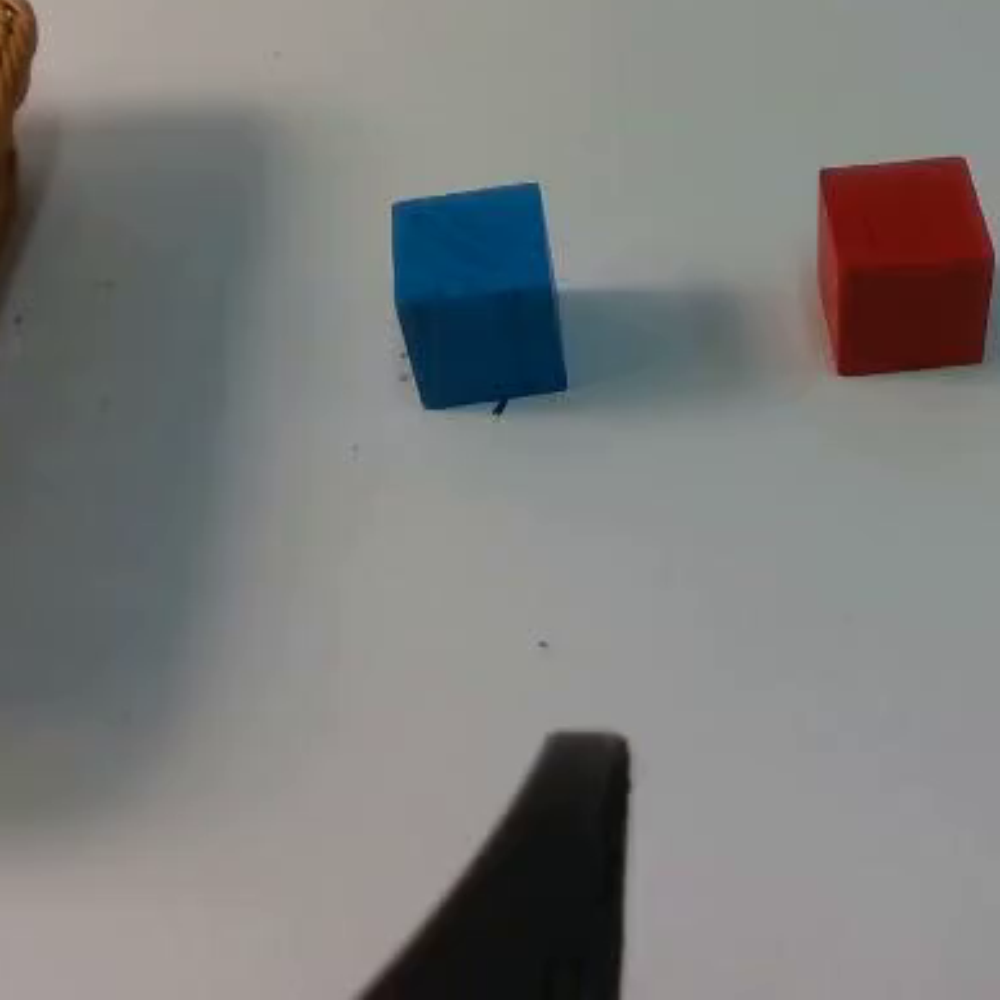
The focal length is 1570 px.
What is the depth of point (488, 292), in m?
0.48
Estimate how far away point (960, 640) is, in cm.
44.1
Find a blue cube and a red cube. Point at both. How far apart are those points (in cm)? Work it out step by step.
Blue cube: pixel (472, 251), depth ≈ 48.8 cm
Red cube: pixel (908, 259), depth ≈ 47.5 cm
Offset in the image plane ≈ 13.4 cm
Depth offset = 48.8 - 47.5 = 1.3 cm
Distance = √(offset in the image plane² + depth offset²) = √(13.4² + 1.3²) = 13.5 cm
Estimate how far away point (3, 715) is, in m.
0.44
